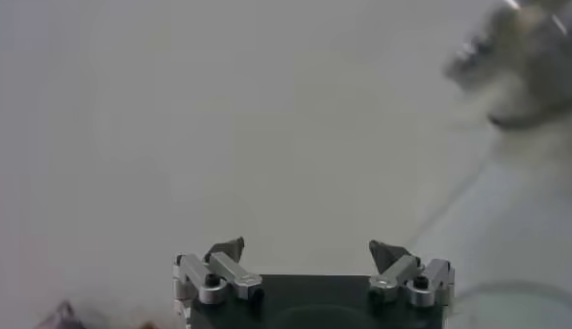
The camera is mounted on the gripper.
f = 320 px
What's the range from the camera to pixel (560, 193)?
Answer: It's 38.4 centimeters away.
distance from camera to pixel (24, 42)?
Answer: Around 68.9 centimeters.
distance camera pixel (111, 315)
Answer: The depth is 71.0 centimeters.
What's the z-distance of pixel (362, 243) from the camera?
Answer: Roughly 64.5 centimeters from the viewpoint.
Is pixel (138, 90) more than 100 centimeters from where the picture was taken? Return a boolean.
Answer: False
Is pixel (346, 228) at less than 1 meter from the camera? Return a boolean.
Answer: True
